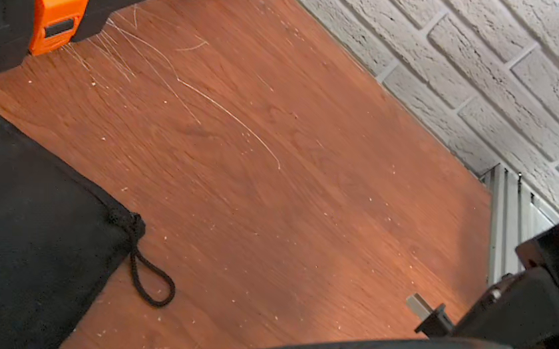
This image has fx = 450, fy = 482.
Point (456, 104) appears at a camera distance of 26.4 inches.
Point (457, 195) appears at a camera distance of 22.1 inches.
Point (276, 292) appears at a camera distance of 13.3 inches.
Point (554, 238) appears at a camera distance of 6.9 inches.
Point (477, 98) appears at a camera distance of 25.8 inches.
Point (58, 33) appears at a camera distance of 12.6 inches.
